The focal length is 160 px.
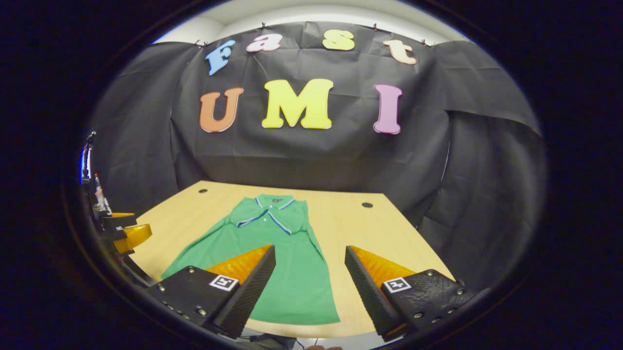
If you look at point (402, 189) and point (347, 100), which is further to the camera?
point (402, 189)

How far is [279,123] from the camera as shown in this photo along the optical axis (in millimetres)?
713

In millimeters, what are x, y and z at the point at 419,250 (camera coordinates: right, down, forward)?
(329, 249, 351)

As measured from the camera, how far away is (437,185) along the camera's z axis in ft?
2.373

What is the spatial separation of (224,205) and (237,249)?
0.294m

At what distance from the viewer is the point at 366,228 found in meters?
0.493

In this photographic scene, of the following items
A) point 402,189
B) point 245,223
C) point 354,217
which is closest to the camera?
point 245,223

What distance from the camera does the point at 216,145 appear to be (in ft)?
2.429

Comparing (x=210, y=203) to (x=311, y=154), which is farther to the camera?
(x=311, y=154)

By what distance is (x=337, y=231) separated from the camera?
47.9 cm

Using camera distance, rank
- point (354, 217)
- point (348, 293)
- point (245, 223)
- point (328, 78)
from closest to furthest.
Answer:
point (348, 293) → point (245, 223) → point (354, 217) → point (328, 78)

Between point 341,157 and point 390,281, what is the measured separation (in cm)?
71.7

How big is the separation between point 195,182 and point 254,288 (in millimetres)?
1053

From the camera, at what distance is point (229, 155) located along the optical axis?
0.759 m

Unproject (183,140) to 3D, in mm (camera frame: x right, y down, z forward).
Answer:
(-810, -277, 696)

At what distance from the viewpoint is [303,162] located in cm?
76.1

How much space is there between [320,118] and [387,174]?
19.04 inches

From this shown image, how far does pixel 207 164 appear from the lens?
775 mm

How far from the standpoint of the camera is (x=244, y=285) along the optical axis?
0.221 feet

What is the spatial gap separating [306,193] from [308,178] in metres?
0.092

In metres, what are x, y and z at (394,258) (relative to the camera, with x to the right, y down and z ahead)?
(0.227, 0.252, 0.337)

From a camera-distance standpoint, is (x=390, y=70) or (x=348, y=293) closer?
(x=348, y=293)

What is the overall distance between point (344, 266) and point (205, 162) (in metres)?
0.921
